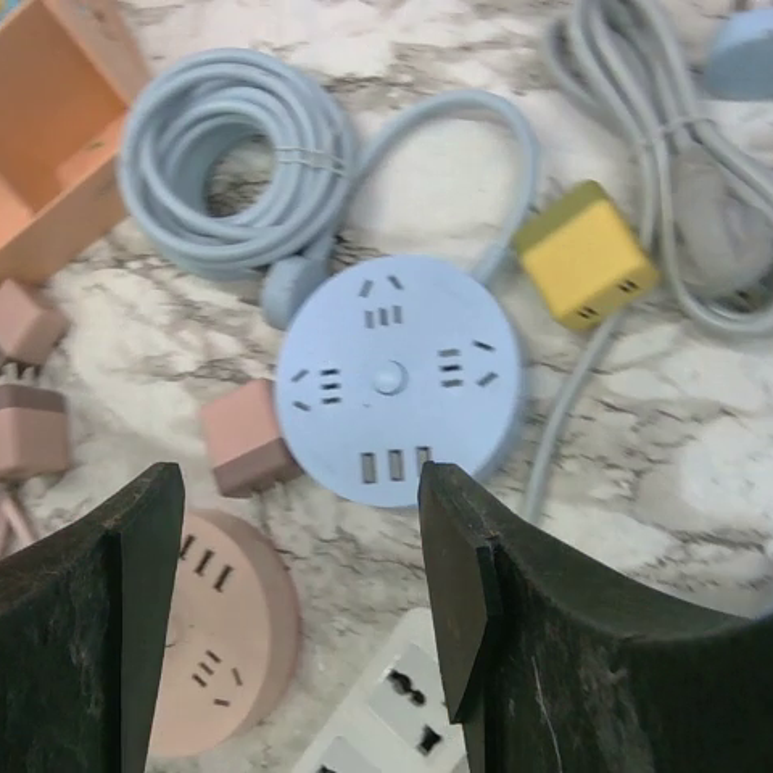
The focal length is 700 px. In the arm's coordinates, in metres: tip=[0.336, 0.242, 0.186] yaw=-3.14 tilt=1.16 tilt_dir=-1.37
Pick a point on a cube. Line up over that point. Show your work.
Cube: pixel (586, 255)
Where the gripper would land: (475, 517)
Offset right in the image ≈ 0.057 m
Offset up in the image ≈ 0.095 m
Image right, in the arm's axes = (cos(yaw), sin(yaw)) = (cos(-3.14), sin(-3.14)) = (-1.000, -0.002)
Image up, in the arm's axes = (-sin(yaw), cos(yaw)) = (0.002, -1.000)
Move = offset right × image right + offset up × image up = 0.057 × (-1.000, -0.002) + 0.095 × (0.002, -1.000) = (-0.057, -0.095) m
Target = tip + move = (0.336, 0.242) + (-0.057, -0.095) = (0.279, 0.147) m
Distance to move = √((-0.057)² + (-0.095)²) = 0.111 m
Already lined up (within 0.02 m)? 0.111 ≥ 0.02, so no
